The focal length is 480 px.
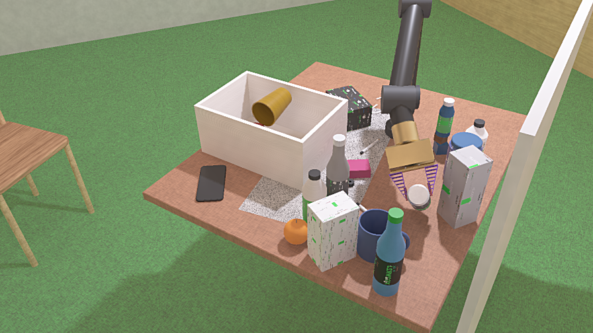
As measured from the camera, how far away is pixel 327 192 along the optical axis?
4.149 feet

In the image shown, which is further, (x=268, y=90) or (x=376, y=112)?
(x=376, y=112)

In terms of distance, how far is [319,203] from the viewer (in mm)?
1087

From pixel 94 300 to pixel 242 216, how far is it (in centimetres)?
113.0

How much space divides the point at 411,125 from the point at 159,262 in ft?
4.776

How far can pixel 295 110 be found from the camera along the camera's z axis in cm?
156.4

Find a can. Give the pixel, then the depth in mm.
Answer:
[419, 197], 1153 mm

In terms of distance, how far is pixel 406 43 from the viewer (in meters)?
1.302

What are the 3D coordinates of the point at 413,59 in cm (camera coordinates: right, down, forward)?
(31.6, -28.8, 129.6)

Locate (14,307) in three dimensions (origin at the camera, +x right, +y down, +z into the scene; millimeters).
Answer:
(-1194, 598, 2035)

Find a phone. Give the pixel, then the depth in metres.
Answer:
(211,184), 1.395 metres

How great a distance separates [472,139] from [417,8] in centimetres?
39.2

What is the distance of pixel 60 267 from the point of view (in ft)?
7.223

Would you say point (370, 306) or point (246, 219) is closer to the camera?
point (370, 306)

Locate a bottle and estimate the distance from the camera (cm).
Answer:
(445, 118), 141.6 cm

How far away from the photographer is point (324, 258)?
1.114m

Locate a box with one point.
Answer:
(359, 168)

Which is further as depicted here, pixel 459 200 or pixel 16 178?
pixel 16 178

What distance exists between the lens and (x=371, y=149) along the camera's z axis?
1.525m

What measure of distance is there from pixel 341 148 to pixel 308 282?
1.081 metres

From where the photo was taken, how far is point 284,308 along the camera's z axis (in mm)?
2005
